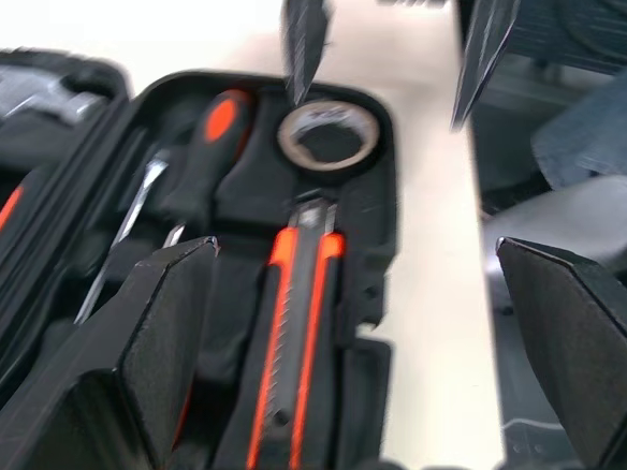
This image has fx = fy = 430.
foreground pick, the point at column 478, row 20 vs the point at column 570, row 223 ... point at column 478, row 20
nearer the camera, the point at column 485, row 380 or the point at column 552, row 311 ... point at column 552, row 311
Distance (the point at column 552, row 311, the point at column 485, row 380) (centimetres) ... 10.1
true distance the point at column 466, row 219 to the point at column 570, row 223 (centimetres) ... 19.9
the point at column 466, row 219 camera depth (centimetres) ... 21.3
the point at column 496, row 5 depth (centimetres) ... 15.0
